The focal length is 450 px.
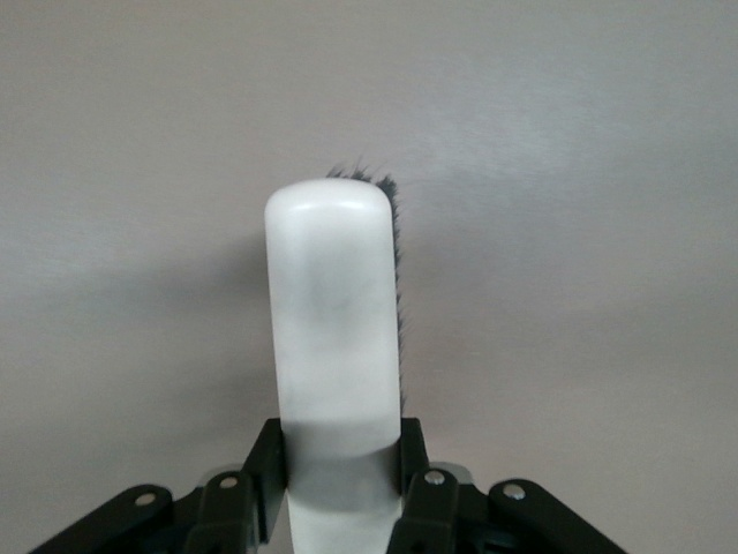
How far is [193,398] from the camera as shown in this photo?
240mm

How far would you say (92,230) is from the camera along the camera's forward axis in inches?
8.96

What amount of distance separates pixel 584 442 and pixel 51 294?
0.293 m

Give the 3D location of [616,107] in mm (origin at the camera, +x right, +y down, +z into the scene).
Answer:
(116, -81, 210)

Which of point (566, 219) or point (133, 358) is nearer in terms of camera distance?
point (566, 219)

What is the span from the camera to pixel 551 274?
0.732 feet

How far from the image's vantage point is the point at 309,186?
14.1 centimetres

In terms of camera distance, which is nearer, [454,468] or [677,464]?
[454,468]

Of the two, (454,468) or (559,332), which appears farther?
(559,332)

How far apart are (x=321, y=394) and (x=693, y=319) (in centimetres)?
19.7

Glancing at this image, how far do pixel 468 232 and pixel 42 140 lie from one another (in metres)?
0.219

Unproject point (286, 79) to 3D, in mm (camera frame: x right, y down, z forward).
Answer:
(-41, -96, 214)

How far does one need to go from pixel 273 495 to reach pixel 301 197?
0.091 meters

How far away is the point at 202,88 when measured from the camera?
0.710ft

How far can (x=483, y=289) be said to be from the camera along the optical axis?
0.226m

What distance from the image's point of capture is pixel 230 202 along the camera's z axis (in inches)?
8.83

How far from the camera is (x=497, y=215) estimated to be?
220 millimetres

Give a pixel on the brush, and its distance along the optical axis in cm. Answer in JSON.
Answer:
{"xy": [334, 311], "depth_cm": 14.0}
